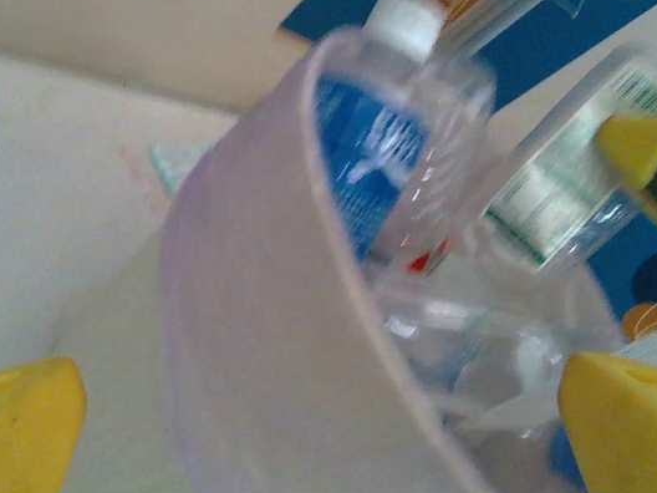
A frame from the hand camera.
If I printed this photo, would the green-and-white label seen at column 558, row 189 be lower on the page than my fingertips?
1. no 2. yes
1. no
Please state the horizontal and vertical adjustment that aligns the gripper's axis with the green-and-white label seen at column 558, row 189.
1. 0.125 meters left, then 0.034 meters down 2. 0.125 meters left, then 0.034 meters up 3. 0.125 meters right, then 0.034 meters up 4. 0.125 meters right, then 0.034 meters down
4. 0.125 meters right, then 0.034 meters down
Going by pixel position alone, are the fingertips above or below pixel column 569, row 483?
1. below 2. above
2. above
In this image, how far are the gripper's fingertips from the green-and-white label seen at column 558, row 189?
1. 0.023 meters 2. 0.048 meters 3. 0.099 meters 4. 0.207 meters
4. 0.207 meters
